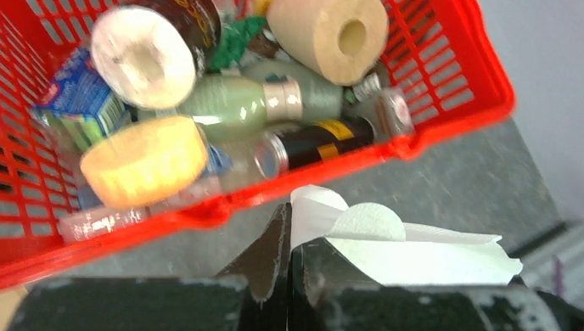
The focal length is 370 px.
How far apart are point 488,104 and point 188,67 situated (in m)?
0.290

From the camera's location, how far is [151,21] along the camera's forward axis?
311 mm

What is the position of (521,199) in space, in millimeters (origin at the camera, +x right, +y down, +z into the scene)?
(398, 58, 625)

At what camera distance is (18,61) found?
35.7cm

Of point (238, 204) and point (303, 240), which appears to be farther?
point (238, 204)

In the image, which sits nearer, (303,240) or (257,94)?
(303,240)

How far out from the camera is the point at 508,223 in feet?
1.985

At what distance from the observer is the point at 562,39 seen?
0.606 metres

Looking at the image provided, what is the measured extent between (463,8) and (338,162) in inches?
8.82

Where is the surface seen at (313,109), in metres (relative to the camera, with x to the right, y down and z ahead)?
(0.029, -0.074, 0.486)

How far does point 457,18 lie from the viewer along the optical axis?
1.197ft

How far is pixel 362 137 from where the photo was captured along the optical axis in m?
0.439

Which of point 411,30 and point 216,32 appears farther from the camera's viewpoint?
point 411,30

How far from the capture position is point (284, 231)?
0.110 metres

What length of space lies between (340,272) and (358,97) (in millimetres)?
433

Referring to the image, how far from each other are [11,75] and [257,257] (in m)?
0.367

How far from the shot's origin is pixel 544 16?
618mm
